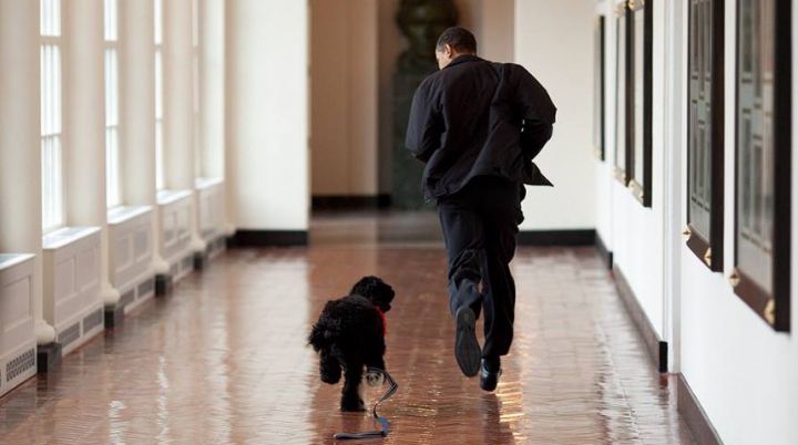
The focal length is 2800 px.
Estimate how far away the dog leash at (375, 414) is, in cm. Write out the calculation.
Opposite edges: (384, 370), (346, 439)
Physical size ~ 34.7 cm
Size in the image = sqrt((384 - 346)**2 + (439 - 370)**2) = 79 px
Distance = focal length * physical size / size in the image = 2800 * 34.7 / 79 = 1229.9 cm
